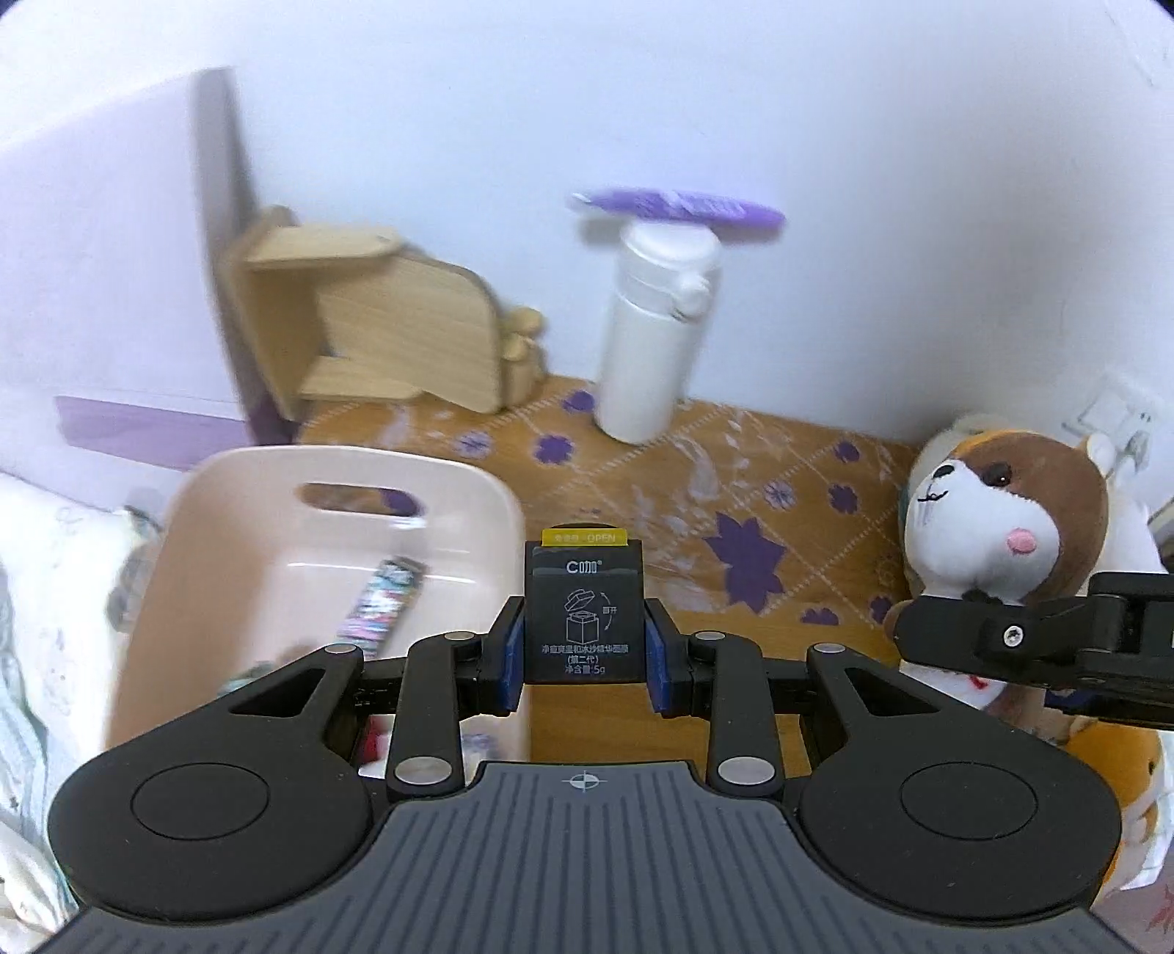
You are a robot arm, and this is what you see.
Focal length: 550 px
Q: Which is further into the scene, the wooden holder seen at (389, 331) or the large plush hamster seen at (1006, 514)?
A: wooden holder
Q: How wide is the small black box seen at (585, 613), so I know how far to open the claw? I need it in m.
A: 0.028
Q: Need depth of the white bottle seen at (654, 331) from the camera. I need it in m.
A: 0.338
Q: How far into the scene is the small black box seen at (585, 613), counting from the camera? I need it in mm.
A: 129
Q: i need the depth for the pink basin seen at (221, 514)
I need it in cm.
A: 27.4
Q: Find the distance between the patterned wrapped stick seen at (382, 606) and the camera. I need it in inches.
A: 12.4
